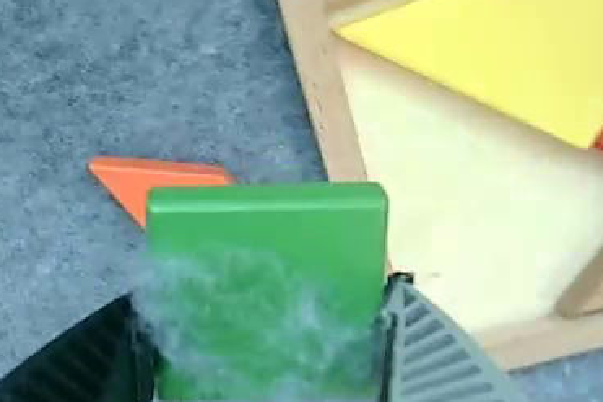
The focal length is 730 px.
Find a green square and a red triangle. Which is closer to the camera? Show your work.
Green square: at (260, 298), depth ≈ 11.4 cm
Red triangle: at (127, 176), depth ≈ 17.9 cm
Depths: 11.4 < 17.9
Closer: green square
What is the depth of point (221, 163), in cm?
18.7
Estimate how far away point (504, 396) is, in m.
0.10
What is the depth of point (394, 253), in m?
0.19
